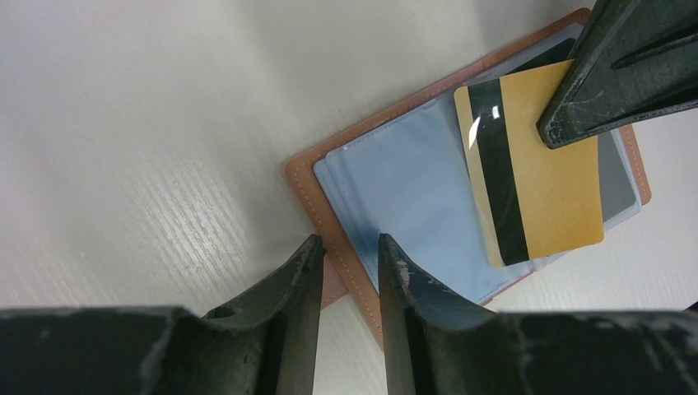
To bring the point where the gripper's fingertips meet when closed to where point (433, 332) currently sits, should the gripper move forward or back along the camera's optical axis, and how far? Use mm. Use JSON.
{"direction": "back", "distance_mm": 102}

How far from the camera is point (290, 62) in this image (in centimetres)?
14.4

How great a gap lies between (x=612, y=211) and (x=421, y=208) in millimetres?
99

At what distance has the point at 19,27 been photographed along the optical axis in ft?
0.41

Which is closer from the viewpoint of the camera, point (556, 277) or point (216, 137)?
point (216, 137)

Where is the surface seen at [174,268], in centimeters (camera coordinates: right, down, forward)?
(-7.2, 2.8, 14.2)

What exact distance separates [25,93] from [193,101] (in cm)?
5.6

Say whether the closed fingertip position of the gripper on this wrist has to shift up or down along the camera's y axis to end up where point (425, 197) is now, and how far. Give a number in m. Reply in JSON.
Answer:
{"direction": "up", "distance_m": 0.019}

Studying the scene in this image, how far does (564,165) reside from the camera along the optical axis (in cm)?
15.3

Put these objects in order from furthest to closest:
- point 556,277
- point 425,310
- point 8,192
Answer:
point 556,277 → point 8,192 → point 425,310

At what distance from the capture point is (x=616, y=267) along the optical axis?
191 millimetres

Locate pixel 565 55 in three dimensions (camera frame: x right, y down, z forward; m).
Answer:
(0.095, -0.064, 0.158)

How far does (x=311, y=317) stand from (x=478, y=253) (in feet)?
0.30

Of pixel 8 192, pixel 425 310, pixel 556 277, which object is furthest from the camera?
pixel 556 277

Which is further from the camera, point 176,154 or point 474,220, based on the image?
point 474,220

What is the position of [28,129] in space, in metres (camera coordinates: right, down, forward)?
(-0.118, -0.025, 0.127)

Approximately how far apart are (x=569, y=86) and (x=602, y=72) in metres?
0.01

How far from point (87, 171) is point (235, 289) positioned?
7.2 centimetres

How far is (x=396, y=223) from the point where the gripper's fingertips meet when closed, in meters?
0.02

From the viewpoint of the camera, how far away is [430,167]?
0.15 meters

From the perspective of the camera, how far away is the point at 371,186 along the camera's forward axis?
148mm

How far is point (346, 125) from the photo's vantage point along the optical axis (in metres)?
0.15

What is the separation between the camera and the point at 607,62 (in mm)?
127

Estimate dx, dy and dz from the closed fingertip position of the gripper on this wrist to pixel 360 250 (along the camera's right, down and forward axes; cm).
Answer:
(0.5, 0.3, 0.1)

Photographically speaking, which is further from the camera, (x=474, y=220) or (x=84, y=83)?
(x=474, y=220)

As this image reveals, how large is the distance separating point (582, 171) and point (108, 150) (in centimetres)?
19.3

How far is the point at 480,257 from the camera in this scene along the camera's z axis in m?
0.16
